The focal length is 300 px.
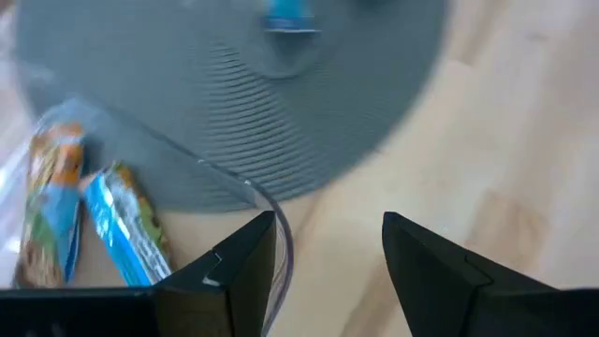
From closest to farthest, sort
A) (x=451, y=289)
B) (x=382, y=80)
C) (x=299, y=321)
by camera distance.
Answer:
(x=451, y=289) → (x=299, y=321) → (x=382, y=80)

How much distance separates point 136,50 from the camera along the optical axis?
251 mm

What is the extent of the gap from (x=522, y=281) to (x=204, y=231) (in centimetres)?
19.3

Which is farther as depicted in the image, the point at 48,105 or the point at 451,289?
the point at 48,105

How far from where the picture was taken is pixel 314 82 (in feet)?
0.760

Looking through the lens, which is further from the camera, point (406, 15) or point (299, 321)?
point (406, 15)

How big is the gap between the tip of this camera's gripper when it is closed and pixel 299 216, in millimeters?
104

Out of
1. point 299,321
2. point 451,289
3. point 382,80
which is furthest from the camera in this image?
point 382,80

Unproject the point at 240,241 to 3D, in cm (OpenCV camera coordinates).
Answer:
(-1.6, 1.8, 8.0)

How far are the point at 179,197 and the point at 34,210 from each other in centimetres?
10.3

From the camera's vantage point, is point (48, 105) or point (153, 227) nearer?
point (153, 227)

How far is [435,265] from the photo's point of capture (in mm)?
71

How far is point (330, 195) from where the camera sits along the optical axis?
0.213 meters

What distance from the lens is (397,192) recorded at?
0.210m

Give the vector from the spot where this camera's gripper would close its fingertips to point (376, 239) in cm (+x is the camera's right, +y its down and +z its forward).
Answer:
(4.0, 2.7, 9.5)

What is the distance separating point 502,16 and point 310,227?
0.218 metres

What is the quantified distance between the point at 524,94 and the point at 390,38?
4.14 inches

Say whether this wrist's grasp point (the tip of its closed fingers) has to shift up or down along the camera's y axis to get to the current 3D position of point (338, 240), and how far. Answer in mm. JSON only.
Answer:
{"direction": "down", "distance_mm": 28}

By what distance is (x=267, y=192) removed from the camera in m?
0.217

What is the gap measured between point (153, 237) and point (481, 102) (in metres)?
0.251

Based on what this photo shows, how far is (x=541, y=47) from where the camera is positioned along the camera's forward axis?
0.734ft

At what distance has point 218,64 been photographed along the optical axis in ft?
0.793

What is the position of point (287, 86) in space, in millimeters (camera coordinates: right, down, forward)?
(-11, -65, 233)

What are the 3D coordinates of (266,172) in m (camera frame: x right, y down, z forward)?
(-0.026, 0.001, 0.220)

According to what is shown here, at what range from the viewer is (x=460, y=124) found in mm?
216

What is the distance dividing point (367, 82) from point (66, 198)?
9.29 inches

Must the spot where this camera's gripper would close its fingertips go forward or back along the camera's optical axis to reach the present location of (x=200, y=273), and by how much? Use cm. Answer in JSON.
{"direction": "back", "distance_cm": 4.7}
